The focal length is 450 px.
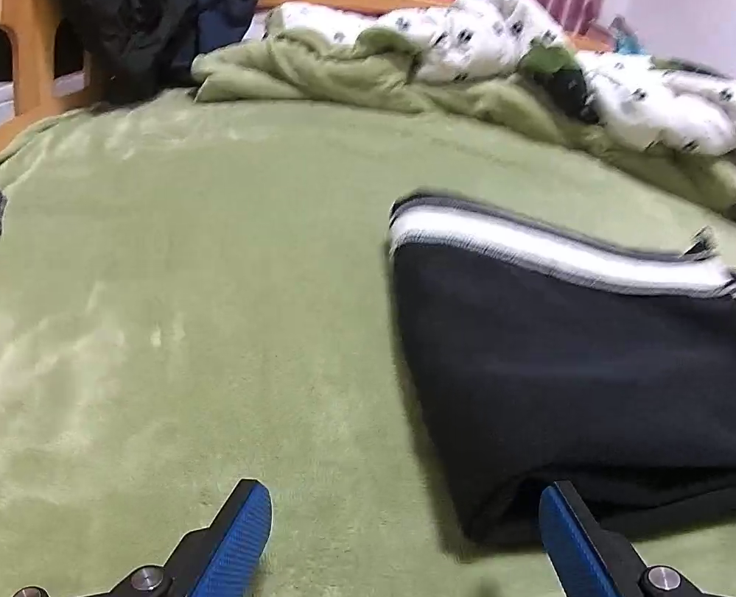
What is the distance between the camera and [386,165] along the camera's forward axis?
0.491 metres

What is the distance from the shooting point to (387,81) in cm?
75.4

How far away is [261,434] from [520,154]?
2.010ft

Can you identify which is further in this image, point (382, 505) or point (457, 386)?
point (457, 386)

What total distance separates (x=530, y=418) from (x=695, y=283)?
9.54 inches

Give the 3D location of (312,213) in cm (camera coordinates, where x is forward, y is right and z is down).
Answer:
(36.0, -4.5, -6.9)

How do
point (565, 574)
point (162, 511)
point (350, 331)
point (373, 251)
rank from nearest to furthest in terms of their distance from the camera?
point (565, 574) → point (162, 511) → point (350, 331) → point (373, 251)

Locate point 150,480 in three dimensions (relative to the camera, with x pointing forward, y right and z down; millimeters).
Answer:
(148, -84, 65)

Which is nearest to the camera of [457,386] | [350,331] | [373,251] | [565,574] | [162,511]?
[565,574]

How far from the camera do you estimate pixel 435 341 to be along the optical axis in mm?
203

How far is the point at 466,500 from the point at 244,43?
2.965 feet

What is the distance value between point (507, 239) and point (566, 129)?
0.629 meters

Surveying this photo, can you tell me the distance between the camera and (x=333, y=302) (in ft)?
0.847

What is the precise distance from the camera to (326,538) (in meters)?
0.139

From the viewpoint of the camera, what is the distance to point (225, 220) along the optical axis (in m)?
0.340

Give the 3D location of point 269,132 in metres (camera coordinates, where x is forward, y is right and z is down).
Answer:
(0.581, -0.135, -0.228)

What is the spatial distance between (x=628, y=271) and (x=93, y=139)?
0.671m

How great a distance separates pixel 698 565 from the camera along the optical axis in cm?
13.1

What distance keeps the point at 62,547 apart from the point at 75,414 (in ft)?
0.216

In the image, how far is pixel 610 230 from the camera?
17.67 inches

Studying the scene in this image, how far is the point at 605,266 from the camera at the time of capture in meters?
0.290

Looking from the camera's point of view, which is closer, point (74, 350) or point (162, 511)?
point (162, 511)

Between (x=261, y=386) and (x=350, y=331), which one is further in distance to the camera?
(x=350, y=331)
